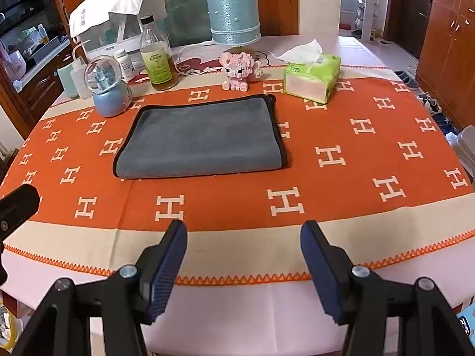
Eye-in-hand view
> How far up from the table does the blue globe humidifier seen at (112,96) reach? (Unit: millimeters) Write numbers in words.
one hundred thirty-three millimetres
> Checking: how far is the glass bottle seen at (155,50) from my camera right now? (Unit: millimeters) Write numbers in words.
four hundred eighty-nine millimetres
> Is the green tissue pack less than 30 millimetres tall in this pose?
no
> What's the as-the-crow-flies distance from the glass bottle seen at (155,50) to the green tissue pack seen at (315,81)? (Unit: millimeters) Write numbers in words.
three hundred sixty-nine millimetres
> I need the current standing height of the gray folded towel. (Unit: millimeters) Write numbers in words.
thirty millimetres
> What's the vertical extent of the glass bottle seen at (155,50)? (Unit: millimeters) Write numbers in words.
one hundred seventy-one millimetres
